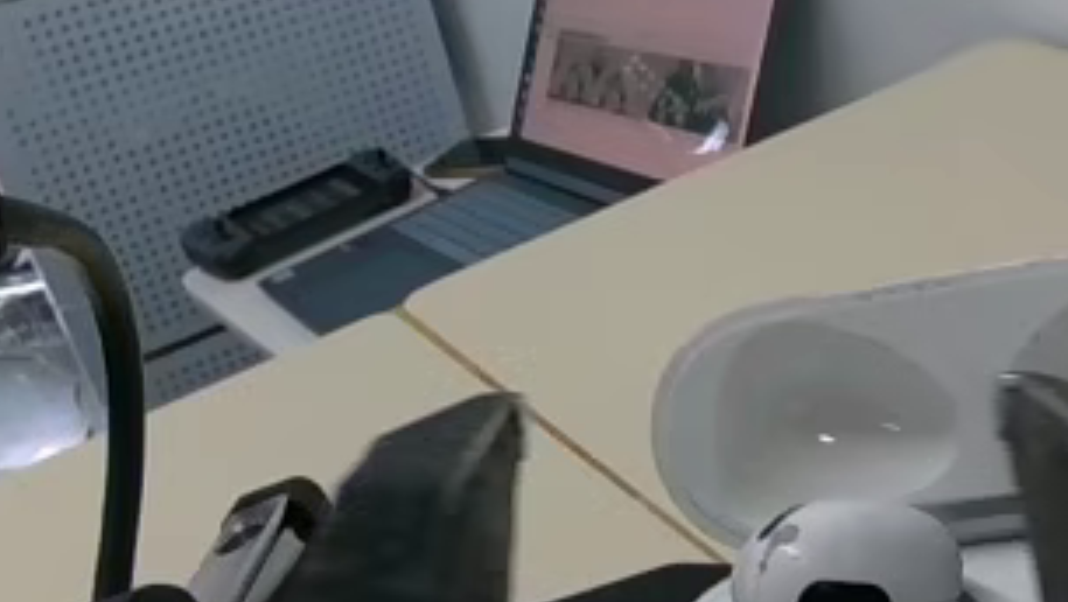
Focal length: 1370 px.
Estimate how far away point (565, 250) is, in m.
0.691
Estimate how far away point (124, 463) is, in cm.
18.6
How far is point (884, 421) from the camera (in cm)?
12.0
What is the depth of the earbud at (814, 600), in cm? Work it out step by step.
True size ≈ 1.8 cm
Edges: (733, 600), (961, 600)
Size in the image = 961 − 733 = 228 px
Distance = focal length × true size / size in the image = 1370 × 1.8 / 228 = 10.8 cm
